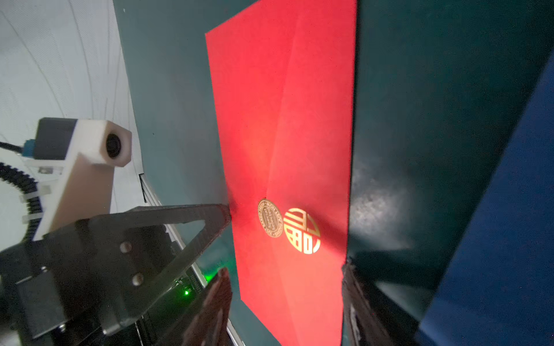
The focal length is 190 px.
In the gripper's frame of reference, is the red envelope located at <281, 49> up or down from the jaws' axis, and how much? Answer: up: 9.4 cm
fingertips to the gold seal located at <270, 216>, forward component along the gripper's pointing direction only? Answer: 3.9 cm
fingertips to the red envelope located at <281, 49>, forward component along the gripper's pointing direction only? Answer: 4.2 cm
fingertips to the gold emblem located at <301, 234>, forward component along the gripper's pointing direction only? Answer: 2.0 cm
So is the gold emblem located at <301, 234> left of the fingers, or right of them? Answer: right
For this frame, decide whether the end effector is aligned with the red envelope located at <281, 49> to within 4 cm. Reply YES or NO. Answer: NO
